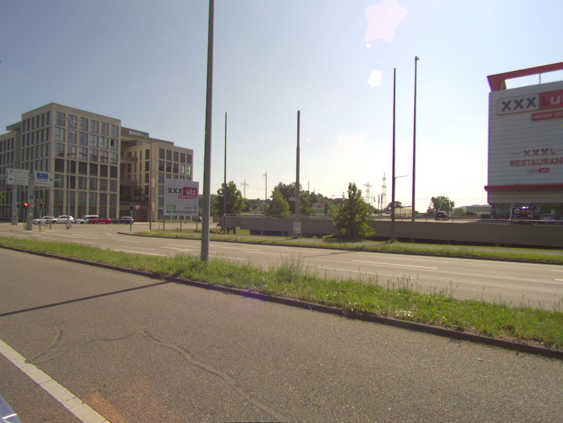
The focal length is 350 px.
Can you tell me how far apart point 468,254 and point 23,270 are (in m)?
17.0

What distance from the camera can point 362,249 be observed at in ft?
63.7

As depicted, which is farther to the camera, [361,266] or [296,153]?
[296,153]

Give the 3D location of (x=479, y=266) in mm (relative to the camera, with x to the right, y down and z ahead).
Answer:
(7020, 1895, 12998)

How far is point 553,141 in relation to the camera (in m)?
66.2

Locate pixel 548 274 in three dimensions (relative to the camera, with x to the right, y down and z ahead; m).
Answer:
(7.78, 1.79, 10.82)

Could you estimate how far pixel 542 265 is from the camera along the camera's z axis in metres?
13.7

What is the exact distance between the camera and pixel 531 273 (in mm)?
11306

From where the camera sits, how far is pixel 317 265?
11546 millimetres

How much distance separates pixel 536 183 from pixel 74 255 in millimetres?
77687

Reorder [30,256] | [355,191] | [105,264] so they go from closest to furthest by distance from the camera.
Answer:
[105,264] → [30,256] → [355,191]

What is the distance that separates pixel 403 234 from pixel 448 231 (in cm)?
318

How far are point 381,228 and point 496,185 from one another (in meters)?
53.3

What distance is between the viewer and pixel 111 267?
9.34 meters

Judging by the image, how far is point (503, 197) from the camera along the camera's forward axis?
230 feet

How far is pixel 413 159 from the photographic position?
28555mm

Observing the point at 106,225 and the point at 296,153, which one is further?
the point at 106,225

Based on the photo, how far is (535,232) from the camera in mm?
23926

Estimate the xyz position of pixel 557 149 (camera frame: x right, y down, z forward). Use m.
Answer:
(49.03, -10.74, 65.78)

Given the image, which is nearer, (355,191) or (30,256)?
(30,256)

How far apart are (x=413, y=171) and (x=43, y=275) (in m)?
26.4

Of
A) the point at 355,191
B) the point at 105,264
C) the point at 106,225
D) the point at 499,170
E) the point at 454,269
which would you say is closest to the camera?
the point at 105,264

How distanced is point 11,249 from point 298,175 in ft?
61.9
